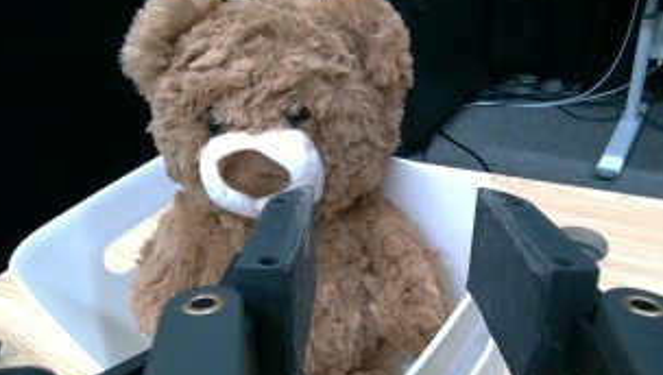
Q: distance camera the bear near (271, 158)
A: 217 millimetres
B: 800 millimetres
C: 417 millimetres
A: A
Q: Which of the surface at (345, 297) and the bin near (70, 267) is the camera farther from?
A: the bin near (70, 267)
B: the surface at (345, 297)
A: A
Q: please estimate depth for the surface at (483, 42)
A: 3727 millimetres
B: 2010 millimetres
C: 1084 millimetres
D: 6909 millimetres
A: B
